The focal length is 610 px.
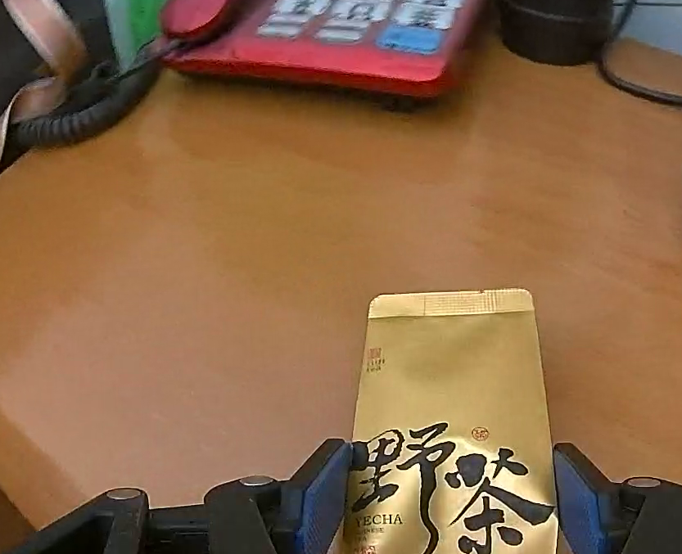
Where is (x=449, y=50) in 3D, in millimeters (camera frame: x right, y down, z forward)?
(48, -109, 276)

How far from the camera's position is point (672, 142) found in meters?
0.28

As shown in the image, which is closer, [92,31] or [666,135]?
[666,135]

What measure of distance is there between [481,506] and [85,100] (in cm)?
29.9

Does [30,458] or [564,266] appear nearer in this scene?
[30,458]

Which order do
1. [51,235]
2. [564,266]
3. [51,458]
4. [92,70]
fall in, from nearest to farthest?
1. [51,458]
2. [564,266]
3. [51,235]
4. [92,70]

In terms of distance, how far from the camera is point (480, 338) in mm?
159

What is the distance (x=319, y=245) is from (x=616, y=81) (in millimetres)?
207

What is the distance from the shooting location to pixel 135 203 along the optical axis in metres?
0.28

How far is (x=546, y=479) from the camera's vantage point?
0.411 feet

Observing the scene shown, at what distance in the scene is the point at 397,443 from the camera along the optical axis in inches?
5.52

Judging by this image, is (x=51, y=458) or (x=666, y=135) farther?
(x=666, y=135)

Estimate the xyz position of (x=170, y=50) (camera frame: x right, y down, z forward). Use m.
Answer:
(-0.097, -0.123, 0.312)

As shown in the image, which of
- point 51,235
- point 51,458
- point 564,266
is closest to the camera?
point 51,458

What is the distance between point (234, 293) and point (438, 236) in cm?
8.4

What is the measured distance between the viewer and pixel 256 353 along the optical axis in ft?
0.70

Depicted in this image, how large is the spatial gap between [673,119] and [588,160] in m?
0.07

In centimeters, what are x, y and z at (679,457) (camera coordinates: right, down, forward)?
(10.6, 5.8, 16.7)

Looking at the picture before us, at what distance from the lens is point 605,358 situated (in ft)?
0.65

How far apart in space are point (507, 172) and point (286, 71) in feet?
0.40

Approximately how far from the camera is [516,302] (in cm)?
16.6

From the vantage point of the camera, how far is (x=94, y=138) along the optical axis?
0.32 m

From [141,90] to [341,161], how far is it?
0.462 ft
